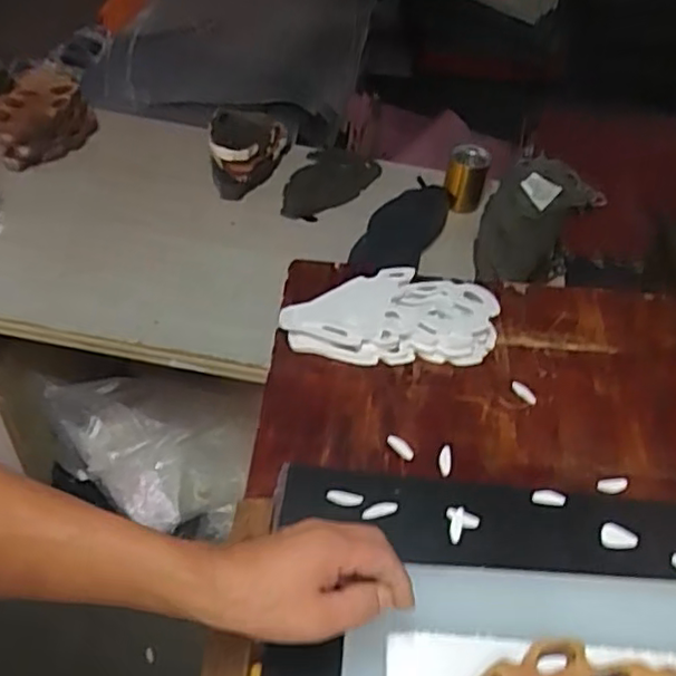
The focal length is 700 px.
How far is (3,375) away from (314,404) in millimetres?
684

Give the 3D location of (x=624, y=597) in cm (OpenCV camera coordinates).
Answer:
(23.5, 21.3, 55.2)

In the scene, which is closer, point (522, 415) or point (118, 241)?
point (522, 415)

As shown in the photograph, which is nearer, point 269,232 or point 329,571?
point 329,571

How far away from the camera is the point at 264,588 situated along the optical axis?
427mm

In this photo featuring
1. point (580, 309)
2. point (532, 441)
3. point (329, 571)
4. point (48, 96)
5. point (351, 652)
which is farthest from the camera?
point (48, 96)

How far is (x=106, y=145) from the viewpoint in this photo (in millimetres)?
1374

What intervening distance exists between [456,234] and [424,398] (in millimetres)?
487

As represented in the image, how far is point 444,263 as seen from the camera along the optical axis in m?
1.10

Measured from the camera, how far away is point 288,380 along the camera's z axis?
0.75 meters

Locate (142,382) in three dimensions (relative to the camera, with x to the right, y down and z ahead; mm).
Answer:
(-344, 80, 1250)

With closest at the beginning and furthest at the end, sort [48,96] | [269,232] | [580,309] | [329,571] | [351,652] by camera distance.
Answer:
[329,571], [351,652], [580,309], [269,232], [48,96]

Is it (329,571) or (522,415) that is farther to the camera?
(522,415)

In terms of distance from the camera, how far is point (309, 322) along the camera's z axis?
2.542 feet

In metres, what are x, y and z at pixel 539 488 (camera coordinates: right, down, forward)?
(0.193, 0.144, 0.656)

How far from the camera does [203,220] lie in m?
1.18

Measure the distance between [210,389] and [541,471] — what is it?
2.384 ft

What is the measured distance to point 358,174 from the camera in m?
1.25

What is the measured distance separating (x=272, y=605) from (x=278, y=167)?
95.7cm

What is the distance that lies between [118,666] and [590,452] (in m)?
1.08

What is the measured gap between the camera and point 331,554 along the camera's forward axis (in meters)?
0.44

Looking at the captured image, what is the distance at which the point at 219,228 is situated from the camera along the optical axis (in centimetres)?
115.8

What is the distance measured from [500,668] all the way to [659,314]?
538 mm
